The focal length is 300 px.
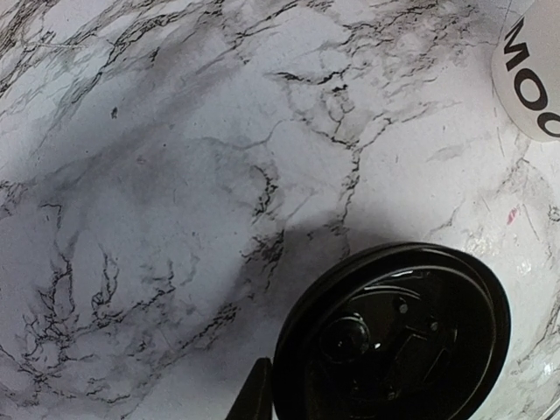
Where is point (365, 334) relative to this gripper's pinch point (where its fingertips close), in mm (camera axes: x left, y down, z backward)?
(-27, -12, -2)

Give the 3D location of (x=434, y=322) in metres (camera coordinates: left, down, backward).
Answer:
(-0.056, 0.040, -0.097)

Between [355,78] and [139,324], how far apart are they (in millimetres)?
140

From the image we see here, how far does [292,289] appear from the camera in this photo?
11.2 cm

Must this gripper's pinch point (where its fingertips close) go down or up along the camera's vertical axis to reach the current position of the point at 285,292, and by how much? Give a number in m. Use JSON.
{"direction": "up", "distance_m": 0.023}

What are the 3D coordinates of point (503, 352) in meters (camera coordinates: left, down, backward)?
(-0.083, 0.052, -0.083)

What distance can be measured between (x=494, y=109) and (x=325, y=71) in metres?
0.086

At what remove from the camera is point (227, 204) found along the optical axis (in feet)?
0.369

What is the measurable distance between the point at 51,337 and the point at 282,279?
0.417 feet

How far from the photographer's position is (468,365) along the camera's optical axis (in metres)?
0.091

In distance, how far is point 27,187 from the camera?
0.112 metres

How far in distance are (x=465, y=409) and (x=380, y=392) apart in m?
0.038

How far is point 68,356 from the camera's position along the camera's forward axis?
112mm

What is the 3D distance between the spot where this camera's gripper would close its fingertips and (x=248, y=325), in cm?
2.6

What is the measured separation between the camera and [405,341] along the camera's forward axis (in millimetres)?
97

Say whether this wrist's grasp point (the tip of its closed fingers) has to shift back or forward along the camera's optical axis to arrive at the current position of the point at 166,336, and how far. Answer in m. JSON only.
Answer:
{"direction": "forward", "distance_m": 0.019}

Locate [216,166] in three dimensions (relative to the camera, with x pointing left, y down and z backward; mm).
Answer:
(27, -19, -112)

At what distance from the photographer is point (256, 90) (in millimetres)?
113

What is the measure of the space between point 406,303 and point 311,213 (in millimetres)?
49

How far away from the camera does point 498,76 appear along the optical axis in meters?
0.107

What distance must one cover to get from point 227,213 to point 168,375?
0.078m

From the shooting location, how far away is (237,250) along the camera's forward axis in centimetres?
11.2
